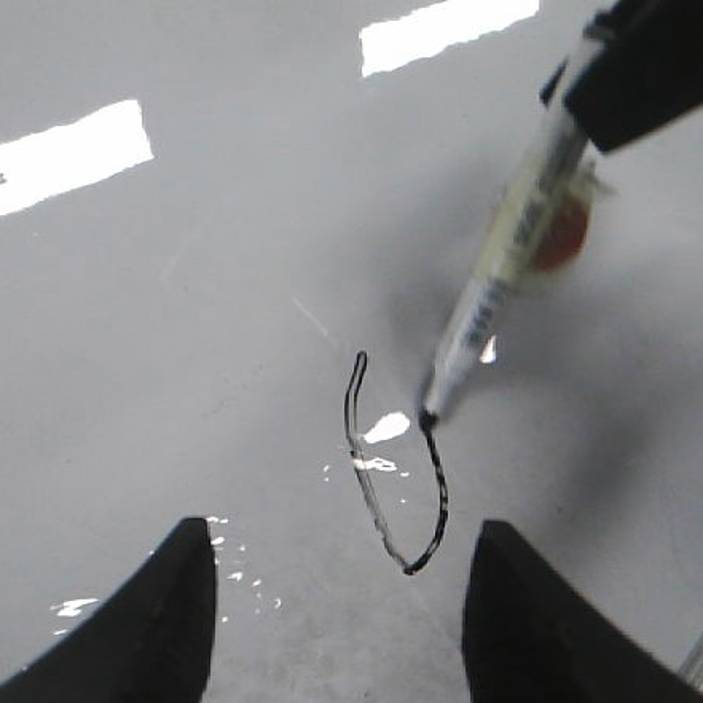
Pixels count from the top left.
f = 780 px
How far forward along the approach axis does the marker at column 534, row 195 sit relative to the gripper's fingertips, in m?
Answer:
0.13 m
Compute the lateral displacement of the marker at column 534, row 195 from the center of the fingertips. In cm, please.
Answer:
6 cm right
